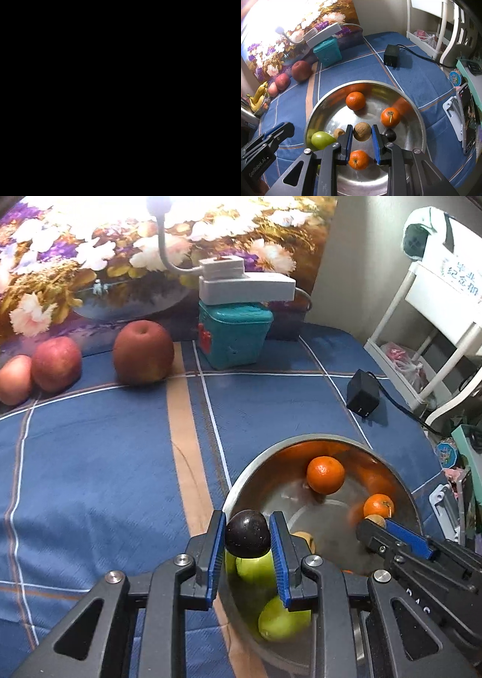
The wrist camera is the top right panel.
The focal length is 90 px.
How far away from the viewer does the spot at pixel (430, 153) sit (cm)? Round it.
13 cm.
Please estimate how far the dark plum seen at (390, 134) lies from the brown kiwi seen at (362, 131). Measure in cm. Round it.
6 cm.
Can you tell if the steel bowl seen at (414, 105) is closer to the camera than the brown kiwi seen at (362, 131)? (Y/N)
N.
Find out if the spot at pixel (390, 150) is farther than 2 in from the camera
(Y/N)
Y.
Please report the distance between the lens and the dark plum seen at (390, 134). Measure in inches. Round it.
6 in.
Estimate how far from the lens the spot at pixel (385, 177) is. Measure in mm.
126 mm.
